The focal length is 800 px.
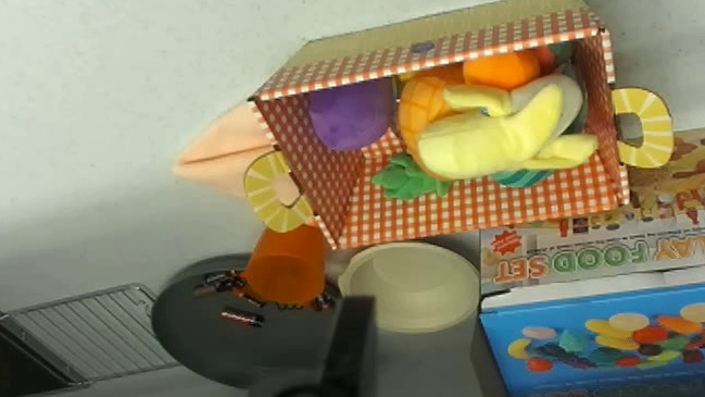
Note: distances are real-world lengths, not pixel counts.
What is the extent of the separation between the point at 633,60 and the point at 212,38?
361 millimetres

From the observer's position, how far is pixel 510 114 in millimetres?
553

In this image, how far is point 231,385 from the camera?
1044 mm

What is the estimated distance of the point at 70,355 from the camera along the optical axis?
1.092m

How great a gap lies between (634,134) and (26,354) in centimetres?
85.5

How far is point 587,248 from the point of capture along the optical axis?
0.649m

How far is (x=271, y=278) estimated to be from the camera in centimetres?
80.4

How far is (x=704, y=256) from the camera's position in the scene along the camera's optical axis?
1.992 ft

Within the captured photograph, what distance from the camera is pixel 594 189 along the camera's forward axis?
65.6 cm

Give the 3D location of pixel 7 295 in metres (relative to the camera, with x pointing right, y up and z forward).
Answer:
(-0.415, -0.118, 1.009)

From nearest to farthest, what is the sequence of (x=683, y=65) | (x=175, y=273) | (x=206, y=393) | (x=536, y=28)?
(x=536, y=28) → (x=683, y=65) → (x=175, y=273) → (x=206, y=393)

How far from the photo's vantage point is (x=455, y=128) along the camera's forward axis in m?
0.576

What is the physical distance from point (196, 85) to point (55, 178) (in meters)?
0.210

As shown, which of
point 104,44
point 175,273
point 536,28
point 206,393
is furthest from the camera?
point 206,393

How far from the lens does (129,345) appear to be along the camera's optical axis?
105.9 cm

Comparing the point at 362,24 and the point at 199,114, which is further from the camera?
the point at 199,114

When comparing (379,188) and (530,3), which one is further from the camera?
(379,188)

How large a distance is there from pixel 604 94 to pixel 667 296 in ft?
0.554

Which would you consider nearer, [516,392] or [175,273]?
[516,392]

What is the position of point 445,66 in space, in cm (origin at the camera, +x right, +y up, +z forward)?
(7.3, 10.1, 61.3)

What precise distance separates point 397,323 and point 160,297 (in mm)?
278

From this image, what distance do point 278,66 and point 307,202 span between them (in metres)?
0.124

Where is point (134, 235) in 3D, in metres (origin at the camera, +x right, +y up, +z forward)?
(-0.237, -0.041, 0.901)
